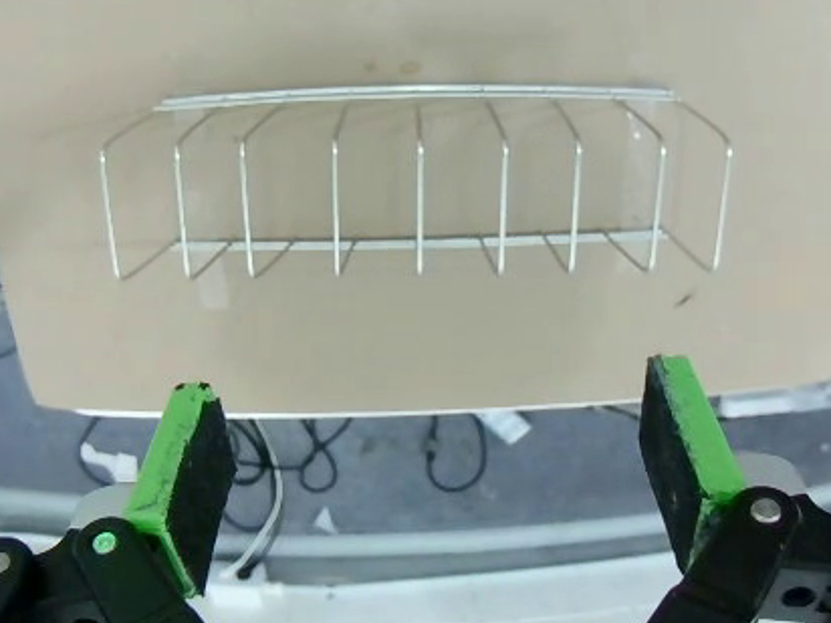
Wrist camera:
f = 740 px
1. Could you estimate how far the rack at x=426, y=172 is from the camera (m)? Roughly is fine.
0.42
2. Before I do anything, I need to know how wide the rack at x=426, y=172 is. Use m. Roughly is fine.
0.11
